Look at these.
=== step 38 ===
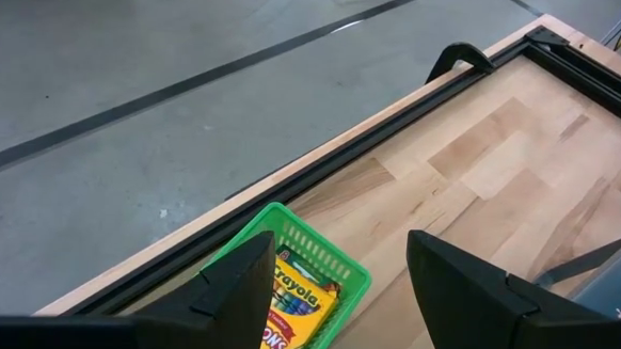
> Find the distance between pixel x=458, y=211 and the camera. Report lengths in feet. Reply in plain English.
From where the picture was taken, pixel x=458, y=211 is about 1.3 feet away.
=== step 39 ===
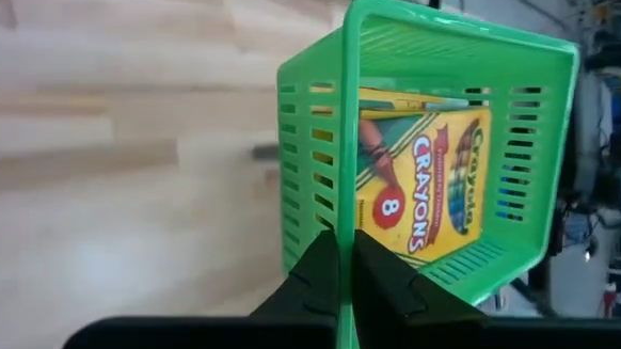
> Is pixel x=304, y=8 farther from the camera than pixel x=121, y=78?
Yes
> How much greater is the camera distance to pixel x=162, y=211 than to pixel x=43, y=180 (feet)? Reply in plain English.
Relative to the camera, pixel x=162, y=211 is deeper than pixel x=43, y=180 by 0.2 feet.
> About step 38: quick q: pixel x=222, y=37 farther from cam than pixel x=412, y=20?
No
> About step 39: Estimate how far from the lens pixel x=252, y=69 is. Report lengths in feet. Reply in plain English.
Along the camera's viewing axis, pixel x=252, y=69 is 1.3 feet out.
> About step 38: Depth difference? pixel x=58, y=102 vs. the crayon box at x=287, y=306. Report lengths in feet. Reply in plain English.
Along the viewing axis, pixel x=58, y=102 lies beyond the crayon box at x=287, y=306 by 4.0 feet.
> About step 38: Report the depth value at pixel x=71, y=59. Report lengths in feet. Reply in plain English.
The picture puts pixel x=71, y=59 at a depth of 5.5 feet.
